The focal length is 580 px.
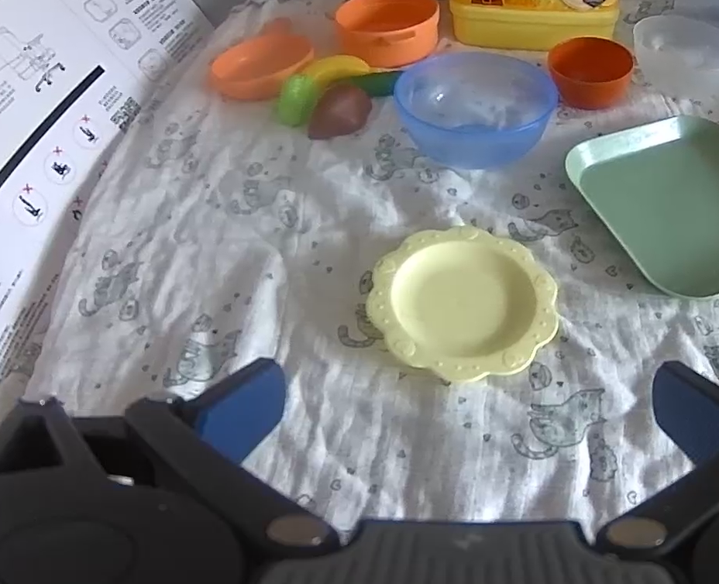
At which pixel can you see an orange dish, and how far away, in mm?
[259, 67], 482 mm

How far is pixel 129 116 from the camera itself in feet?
1.68

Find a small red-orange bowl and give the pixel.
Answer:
(589, 70)

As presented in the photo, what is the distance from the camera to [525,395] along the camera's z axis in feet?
0.87

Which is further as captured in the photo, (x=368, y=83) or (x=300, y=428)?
(x=368, y=83)

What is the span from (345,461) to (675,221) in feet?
0.79

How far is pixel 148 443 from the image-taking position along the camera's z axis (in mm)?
87

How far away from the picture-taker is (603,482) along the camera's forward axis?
23.1 cm

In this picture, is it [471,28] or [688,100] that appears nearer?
[688,100]

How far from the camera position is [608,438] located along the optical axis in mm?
243

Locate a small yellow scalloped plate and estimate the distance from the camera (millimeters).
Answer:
[462, 302], 303 millimeters

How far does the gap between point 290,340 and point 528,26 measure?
329 millimetres

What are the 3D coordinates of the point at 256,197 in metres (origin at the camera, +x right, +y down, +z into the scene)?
(-0.072, -0.062, 0.386)

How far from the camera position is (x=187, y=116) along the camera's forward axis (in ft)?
1.52

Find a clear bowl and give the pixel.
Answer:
(687,49)

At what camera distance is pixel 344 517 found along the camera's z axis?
0.25 m

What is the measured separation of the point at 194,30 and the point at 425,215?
18.50 inches

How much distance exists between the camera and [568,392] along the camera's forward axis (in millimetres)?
261

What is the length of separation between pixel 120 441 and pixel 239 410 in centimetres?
3.2

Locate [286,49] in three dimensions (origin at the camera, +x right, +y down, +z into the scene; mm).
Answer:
(-72, -216, 487)

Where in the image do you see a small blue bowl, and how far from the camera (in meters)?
(476,106), 0.393 meters

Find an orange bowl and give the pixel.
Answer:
(387, 25)

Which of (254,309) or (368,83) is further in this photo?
(368,83)
